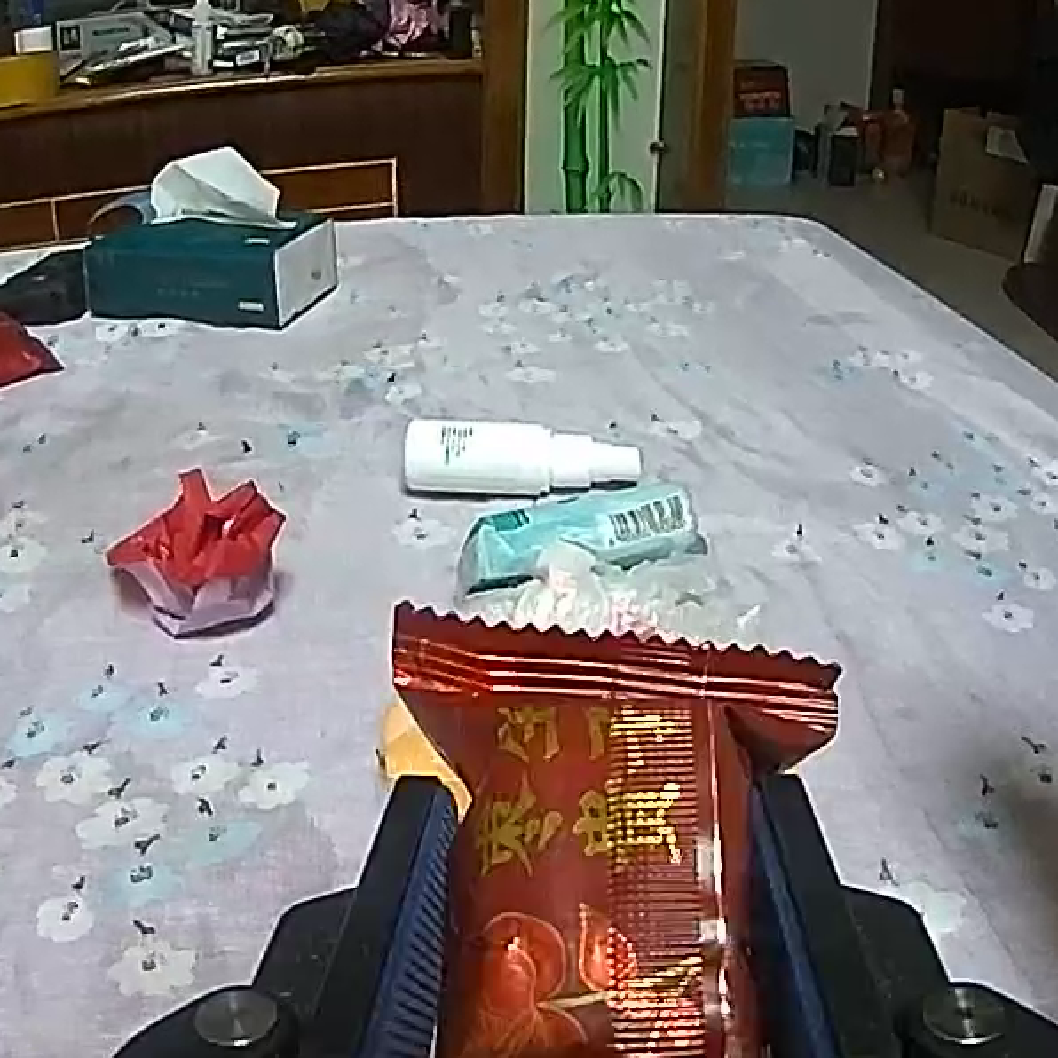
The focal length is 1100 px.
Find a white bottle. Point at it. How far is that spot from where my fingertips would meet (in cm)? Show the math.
Where the fingertips would meet: at (600, 809), depth ~ 13.1 cm
White bottle: at (512, 458), depth ~ 45.0 cm
Ahead = object depth - fingertip depth = 45.0 - 13.1 = 31.9 cm
Right of the fingertips ~ -3.7 cm
Down from the fingertips ~ -6.2 cm
Total distance = sqrt(ahead**2 + right**2 + down**2) = sqrt(31.9**2 + (-3.7)**2 + (-6.2)**2) = 32.7 cm
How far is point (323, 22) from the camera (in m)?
1.13
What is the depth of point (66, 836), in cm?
27.8
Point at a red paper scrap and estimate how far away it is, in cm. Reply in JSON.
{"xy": [201, 552], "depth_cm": 35.1}
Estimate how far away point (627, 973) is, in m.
0.09
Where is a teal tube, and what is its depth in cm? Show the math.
Position in the image: (592, 529)
Edge pixels: (461, 556), (694, 517)
Size in the image = sqrt((694 - 461)**2 + (556 - 517)**2) = 236 px
Actual size ~ 7.7 cm
Depth = focal length * actual size / size in the image = 1100 * 7.7 / 236 = 35.9 cm
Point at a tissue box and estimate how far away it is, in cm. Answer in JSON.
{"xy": [213, 268], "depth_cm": 62.4}
